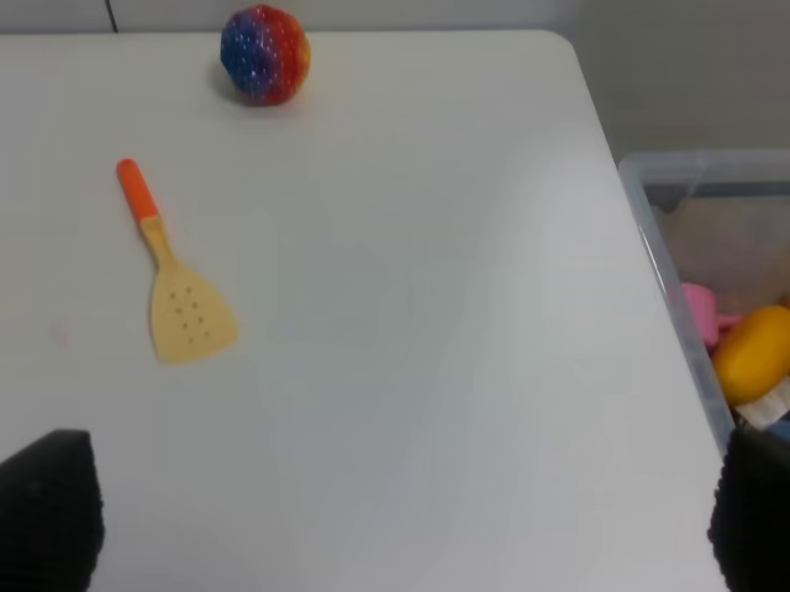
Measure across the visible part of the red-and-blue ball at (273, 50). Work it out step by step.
Real span ≈ 6.1 cm
Endpoints: (229, 73), (304, 35)
Span in the image = √((304 − 229)² + (73 − 35)²) = 84 px
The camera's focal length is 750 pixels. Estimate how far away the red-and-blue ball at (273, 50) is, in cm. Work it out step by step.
Distance from the camera = focal length × real span ÷ span in the image = 750 × 6.1 ÷ 84 = 54.5 cm
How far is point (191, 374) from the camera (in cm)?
45.2
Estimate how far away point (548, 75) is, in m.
0.63
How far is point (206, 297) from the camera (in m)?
0.48
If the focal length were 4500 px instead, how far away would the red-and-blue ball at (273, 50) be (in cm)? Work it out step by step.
Distance from the camera = focal length × real span ÷ span in the image = 4500 × 6.1 ÷ 84 = 326.8 cm
